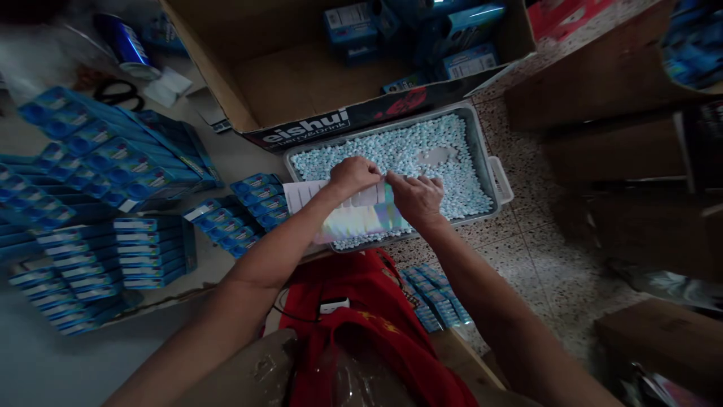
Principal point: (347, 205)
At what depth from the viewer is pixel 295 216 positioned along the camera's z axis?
0.283 meters

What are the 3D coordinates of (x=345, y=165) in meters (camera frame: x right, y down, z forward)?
(-0.003, -0.094, 0.317)

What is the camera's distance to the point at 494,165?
990 mm

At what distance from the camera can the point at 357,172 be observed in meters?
0.296

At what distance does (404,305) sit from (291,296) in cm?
30.9

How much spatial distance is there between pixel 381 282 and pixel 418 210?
34.4 centimetres

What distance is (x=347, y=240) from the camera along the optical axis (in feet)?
1.630

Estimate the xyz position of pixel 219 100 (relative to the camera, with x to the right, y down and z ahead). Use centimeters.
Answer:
(-20.6, -22.6, 29.2)

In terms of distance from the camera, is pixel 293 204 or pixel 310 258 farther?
pixel 310 258

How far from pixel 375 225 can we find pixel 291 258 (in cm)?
27.1

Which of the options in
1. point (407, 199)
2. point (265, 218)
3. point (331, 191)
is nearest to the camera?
point (331, 191)

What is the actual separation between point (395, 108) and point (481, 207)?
0.417m

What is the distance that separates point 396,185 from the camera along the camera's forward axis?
0.333 meters

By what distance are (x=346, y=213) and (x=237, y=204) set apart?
27.7 cm

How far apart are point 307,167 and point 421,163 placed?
0.306 metres

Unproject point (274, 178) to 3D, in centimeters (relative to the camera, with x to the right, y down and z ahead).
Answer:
(-17.5, -8.7, 43.6)

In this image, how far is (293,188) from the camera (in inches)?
13.29

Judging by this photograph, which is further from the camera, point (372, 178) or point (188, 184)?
point (188, 184)

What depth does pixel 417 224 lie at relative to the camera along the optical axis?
0.329 meters

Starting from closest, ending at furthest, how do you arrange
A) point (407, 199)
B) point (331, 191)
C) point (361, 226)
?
point (331, 191)
point (407, 199)
point (361, 226)

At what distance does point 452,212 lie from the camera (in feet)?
1.684

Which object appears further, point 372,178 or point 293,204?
point 293,204

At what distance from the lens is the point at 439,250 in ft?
1.053
